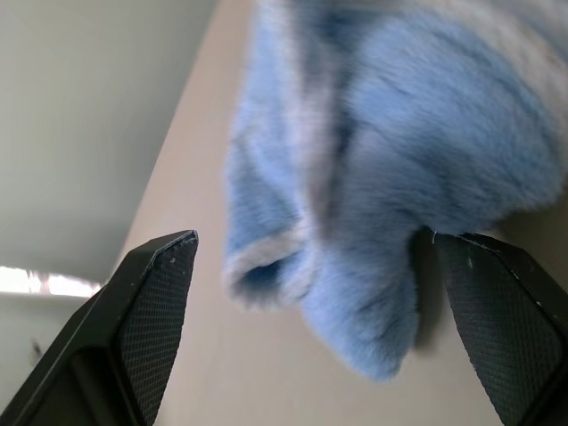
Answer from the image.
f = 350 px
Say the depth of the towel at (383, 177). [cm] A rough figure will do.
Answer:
Around 8 cm.
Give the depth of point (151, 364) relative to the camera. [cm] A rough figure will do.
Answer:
Around 7 cm.
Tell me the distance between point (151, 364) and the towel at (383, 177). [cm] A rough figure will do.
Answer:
Around 7 cm.
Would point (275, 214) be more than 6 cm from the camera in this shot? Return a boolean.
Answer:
True
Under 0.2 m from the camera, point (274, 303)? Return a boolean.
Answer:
True
